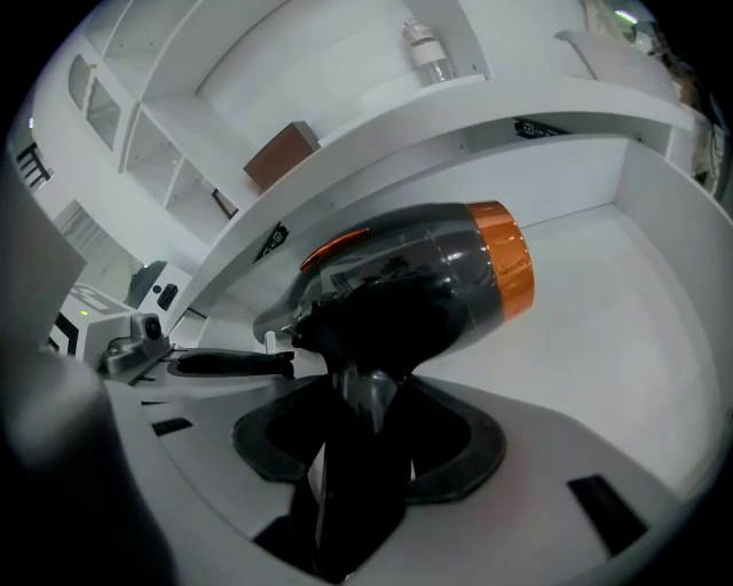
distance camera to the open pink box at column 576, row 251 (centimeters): no open pink box visible
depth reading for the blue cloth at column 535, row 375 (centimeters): not visible
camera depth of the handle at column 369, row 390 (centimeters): 8
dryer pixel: column 424, row 276
